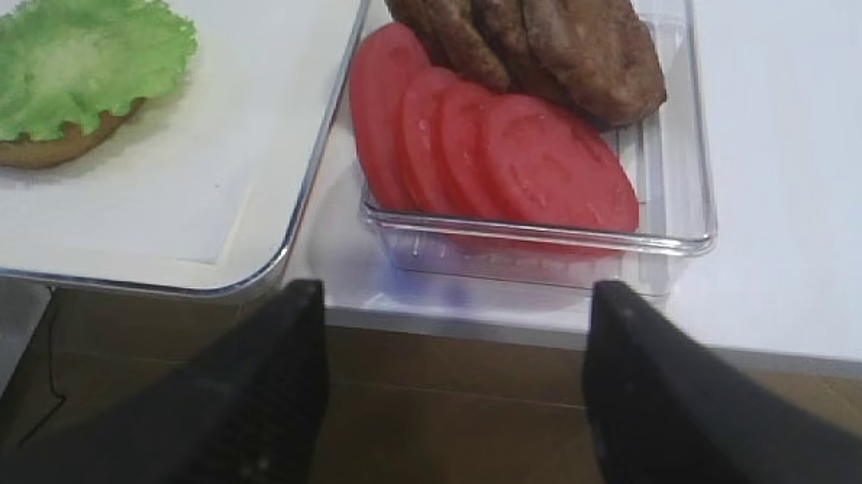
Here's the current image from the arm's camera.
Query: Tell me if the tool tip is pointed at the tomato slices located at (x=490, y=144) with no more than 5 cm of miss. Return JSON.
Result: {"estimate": true}
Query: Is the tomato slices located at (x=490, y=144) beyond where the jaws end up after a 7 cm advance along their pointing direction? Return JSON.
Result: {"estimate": true}
